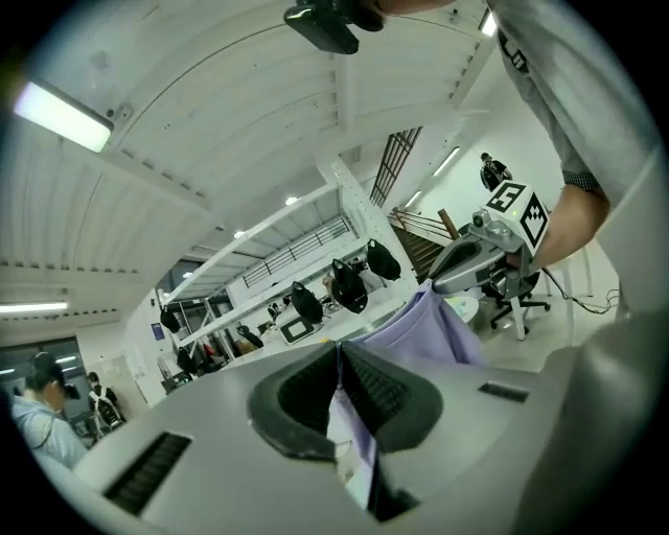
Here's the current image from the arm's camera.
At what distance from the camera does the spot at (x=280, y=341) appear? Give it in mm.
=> 1068 mm
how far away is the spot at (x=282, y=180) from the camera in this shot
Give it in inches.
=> 68.8 in
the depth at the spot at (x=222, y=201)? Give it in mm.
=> 1613 mm
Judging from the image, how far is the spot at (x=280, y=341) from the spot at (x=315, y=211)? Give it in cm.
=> 100.0 cm
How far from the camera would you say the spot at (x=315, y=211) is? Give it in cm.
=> 113.1 cm
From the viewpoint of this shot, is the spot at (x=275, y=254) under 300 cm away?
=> yes
